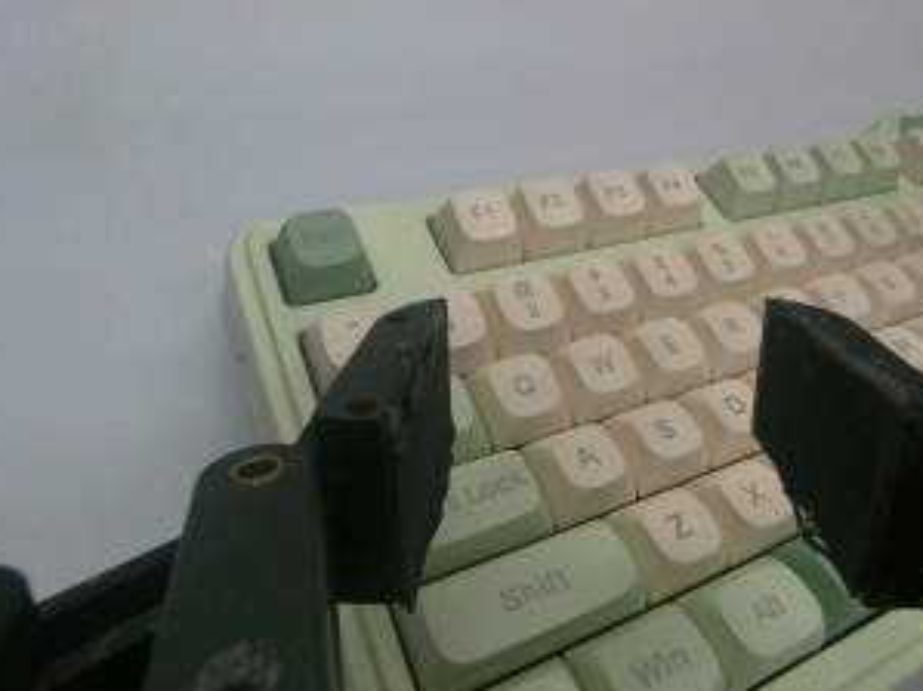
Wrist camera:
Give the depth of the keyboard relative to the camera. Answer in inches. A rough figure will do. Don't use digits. Four inches
